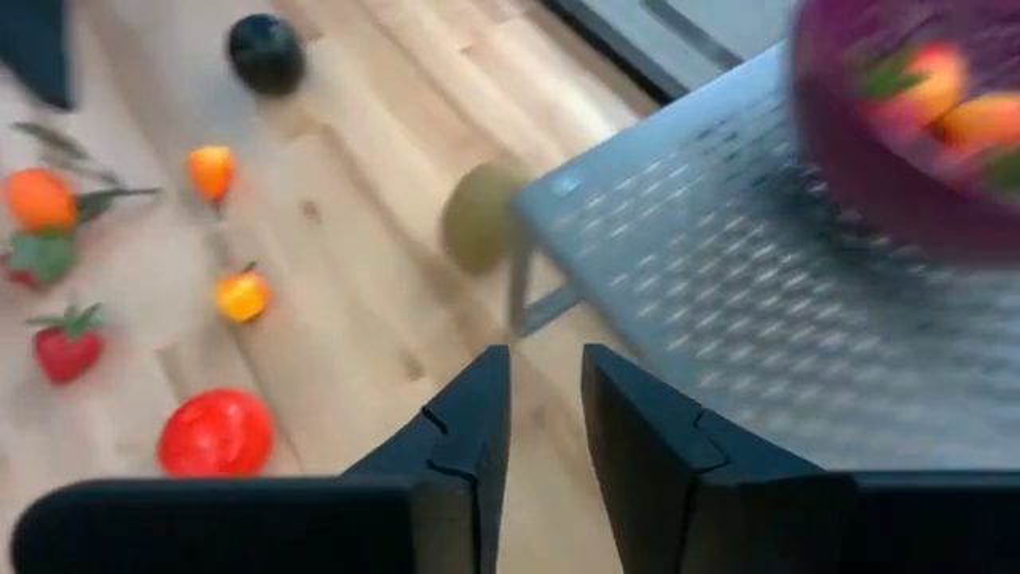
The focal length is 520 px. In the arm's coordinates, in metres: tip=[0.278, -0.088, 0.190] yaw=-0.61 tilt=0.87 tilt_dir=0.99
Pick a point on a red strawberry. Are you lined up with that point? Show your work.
Red strawberry: pixel (69, 340)
Going straight down, the gripper lands at: (541, 498)
Error right in the picture ~ -0.271 m
Error up in the picture ~ 0.080 m
Picture right, in the arm's axes = (cos(yaw), sin(yaw)) = (cos(-0.61), sin(-0.61)) = (0.820, -0.573)
Picture up, in the arm's axes = (-sin(yaw), cos(yaw)) = (0.573, 0.820)
Move = error right * picture right + error up * picture up = -0.271 * (0.820, -0.573) + 0.080 * (0.573, 0.820) = (-0.176, 0.221) m
Goal = tip + move = (0.278, -0.088) + (-0.176, 0.221) = (0.102, 0.133) m
Length of the move = sqrt((-0.176)**2 + 0.221**2) = 0.283 m
Lined up (within 0.02 m)? 0.283 >= 0.02, so no
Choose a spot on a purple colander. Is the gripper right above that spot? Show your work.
Purple colander: pixel (936, 212)
Going straight down, the gripper lands at: (541, 498)
Error right in the picture ~ 0.107 m
Error up in the picture ~ 0.049 m
Picture right, in the arm's axes = (cos(yaw), sin(yaw)) = (cos(-0.61), sin(-0.61)) = (0.820, -0.573)
Picture up, in the arm's axes = (-sin(yaw), cos(yaw)) = (0.573, 0.820)
Move = error right * picture right + error up * picture up = 0.107 * (0.820, -0.573) + 0.049 * (0.573, 0.820) = (0.116, -0.021) m
Goal = tip + move = (0.278, -0.088) + (0.116, -0.021) = (0.394, -0.109) m
Length of the move = sqrt(0.116**2 + (-0.021)**2) = 0.118 m
Lined up (within 0.02 m)? 0.118 >= 0.02, so no
